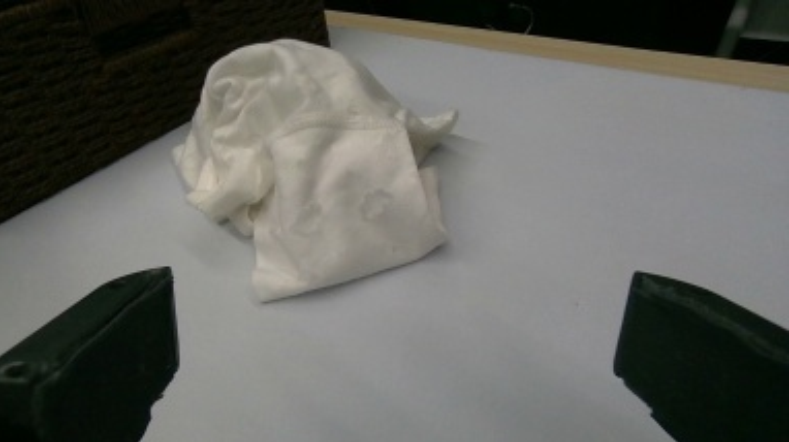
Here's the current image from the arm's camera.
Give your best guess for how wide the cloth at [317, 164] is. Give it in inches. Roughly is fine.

Best guess: 7 in.

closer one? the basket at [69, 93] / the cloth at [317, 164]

The cloth is nearer.

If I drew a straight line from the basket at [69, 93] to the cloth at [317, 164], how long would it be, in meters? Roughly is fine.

About 0.23 m apart.

